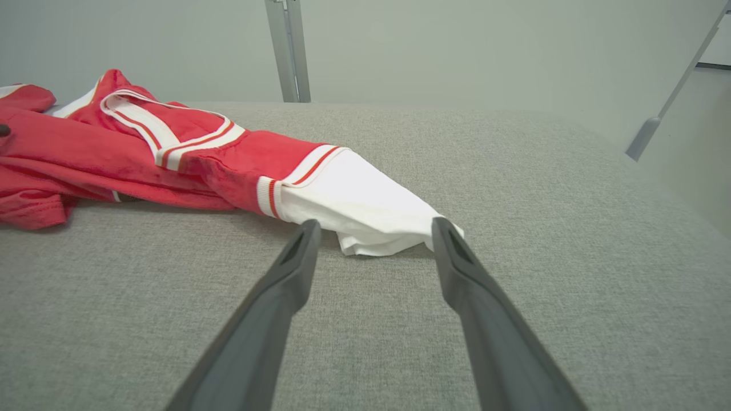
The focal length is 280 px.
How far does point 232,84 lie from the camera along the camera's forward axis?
2.345 ft

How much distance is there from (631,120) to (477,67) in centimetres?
48.5

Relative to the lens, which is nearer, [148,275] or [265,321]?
[265,321]

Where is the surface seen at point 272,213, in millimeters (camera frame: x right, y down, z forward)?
(-57, 5, 176)

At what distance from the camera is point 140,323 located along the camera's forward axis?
158 millimetres

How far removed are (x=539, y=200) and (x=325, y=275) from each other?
0.197m

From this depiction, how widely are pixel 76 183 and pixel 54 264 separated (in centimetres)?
6.3

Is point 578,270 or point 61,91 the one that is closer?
point 578,270

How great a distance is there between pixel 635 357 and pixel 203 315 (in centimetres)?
24.8

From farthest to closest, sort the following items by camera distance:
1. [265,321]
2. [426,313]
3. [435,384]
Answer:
1. [426,313]
2. [435,384]
3. [265,321]

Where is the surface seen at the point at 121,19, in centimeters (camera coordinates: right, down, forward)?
(-56.2, -43.0, 61.6)

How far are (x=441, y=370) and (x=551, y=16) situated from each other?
78.8cm

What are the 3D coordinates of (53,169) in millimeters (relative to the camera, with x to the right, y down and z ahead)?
(-240, -27, 205)

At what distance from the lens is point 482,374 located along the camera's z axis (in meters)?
0.063

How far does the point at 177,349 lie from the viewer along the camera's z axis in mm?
150

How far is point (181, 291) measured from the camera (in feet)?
0.565

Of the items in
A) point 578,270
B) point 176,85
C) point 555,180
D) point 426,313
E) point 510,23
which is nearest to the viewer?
point 426,313

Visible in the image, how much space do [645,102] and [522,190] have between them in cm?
81.7

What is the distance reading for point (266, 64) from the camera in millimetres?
685

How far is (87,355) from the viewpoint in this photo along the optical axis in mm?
146

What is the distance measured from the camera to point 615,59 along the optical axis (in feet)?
2.160

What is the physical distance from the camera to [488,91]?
0.722 m

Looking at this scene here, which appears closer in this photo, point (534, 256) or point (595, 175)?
point (534, 256)
